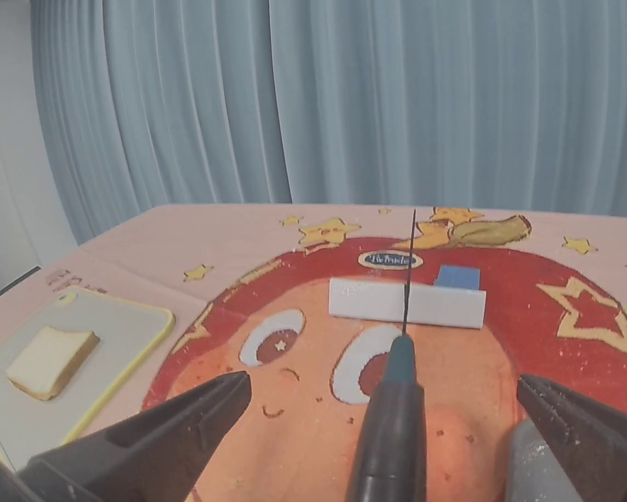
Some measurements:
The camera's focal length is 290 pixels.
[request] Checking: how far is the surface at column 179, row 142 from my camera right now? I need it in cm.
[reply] The surface at column 179, row 142 sits about 129.4 cm away.
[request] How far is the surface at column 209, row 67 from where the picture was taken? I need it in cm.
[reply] About 101.0 cm.
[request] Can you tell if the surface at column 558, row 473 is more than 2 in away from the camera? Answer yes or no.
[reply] Yes
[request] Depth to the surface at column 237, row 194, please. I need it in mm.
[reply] 1230 mm.
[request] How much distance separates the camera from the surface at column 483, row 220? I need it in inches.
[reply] That's 12.4 in.
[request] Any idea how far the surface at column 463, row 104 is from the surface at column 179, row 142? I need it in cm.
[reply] approx 123.3 cm
